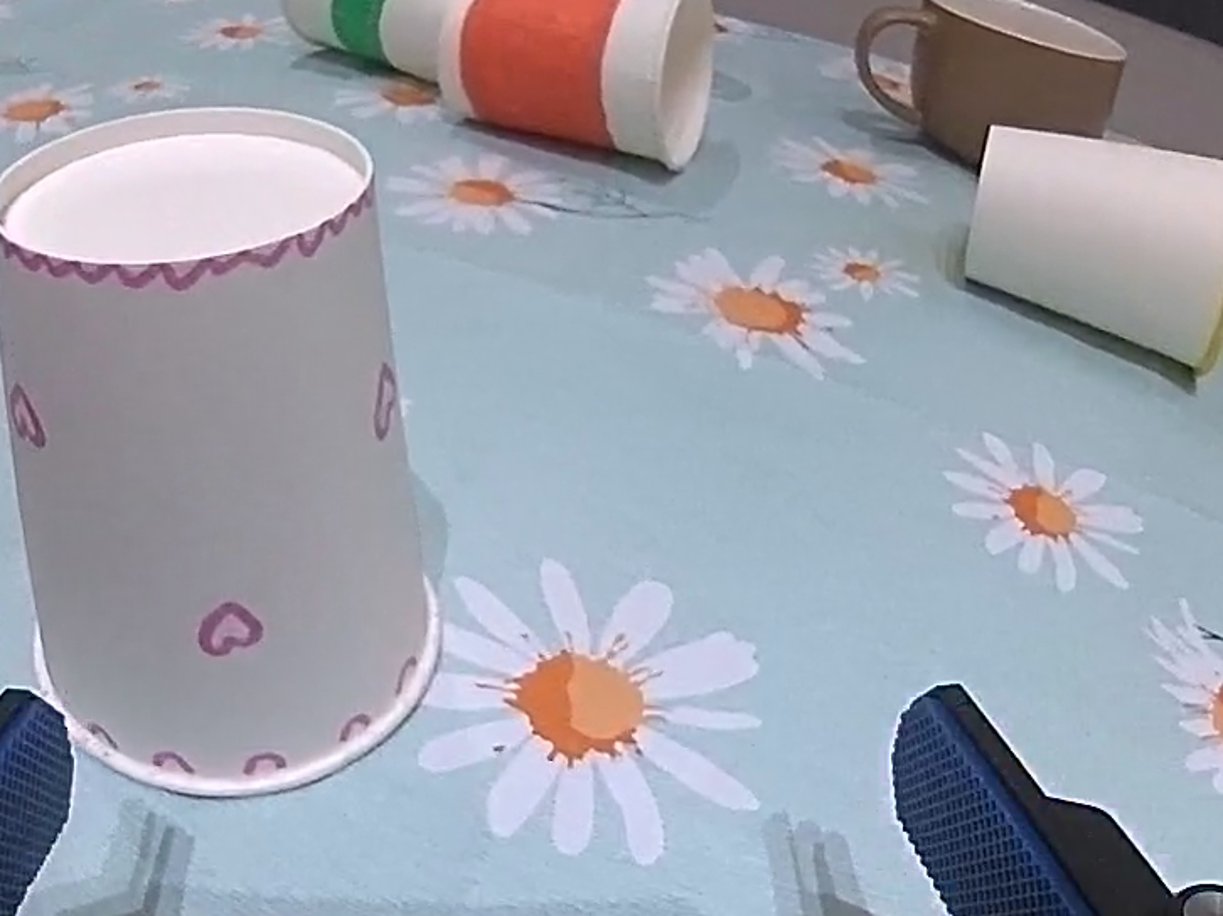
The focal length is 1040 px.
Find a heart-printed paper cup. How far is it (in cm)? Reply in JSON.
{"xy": [204, 418], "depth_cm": 12.5}
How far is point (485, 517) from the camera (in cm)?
21.7
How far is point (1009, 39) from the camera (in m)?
0.36
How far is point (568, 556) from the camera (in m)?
0.21
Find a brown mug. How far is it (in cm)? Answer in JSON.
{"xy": [991, 61], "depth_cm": 37.2}
